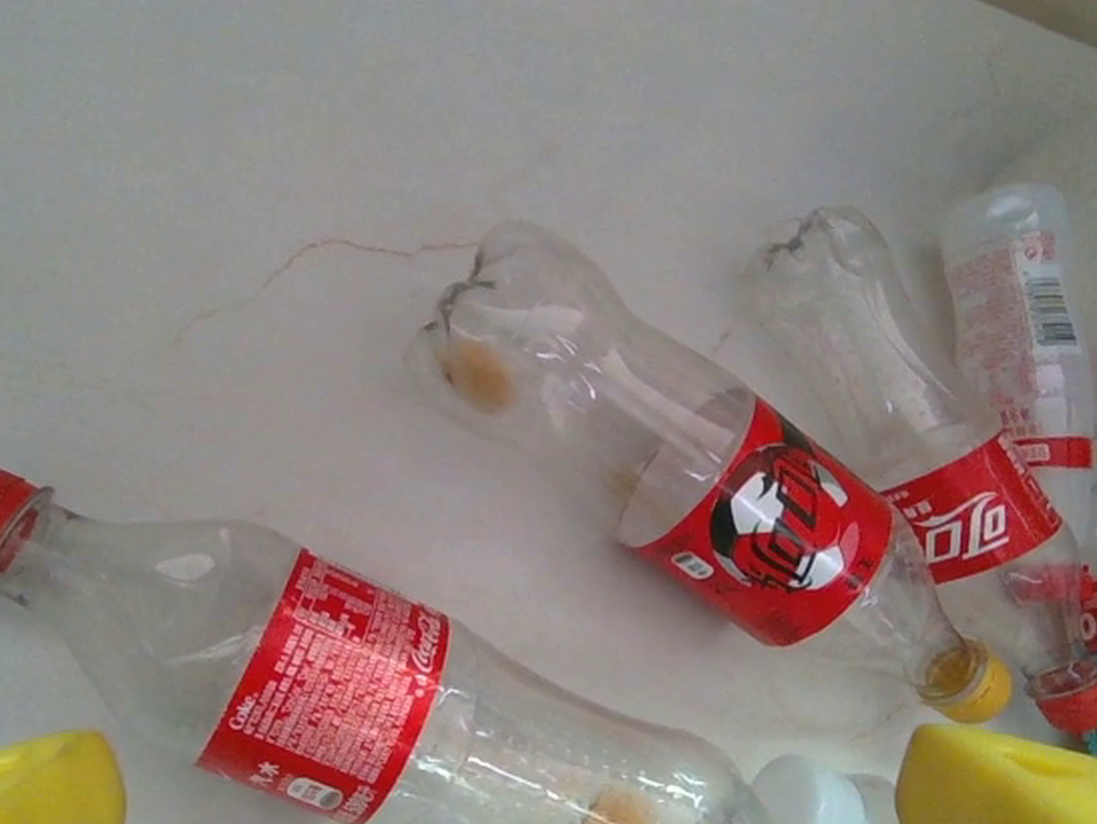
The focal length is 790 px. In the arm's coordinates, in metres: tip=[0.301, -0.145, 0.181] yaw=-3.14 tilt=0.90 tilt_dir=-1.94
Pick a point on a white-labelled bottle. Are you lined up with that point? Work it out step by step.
White-labelled bottle: at (1005, 240)
Going straight down, the gripper lands at: (320, 775)
Offset right in the picture ≈ 0.313 m
Offset up in the picture ≈ 0.241 m
Picture right, in the arm's axes = (cos(yaw), sin(yaw)) = (cos(-3.14), sin(-3.14)) = (-1.000, -0.002)
Picture up, in the arm's axes = (-sin(yaw), cos(yaw)) = (0.002, -1.000)
Move = offset right × picture right + offset up × picture up = 0.313 × (-1.000, -0.002) + 0.241 × (0.002, -1.000) = (-0.313, -0.242) m
New position = tip + move = (0.301, -0.145) + (-0.313, -0.242) = (-0.012, -0.387) m
Distance to move = √((-0.313)² + (-0.242)²) = 0.396 m
Lined up (within 0.02 m)? 0.396 ≥ 0.02, so no
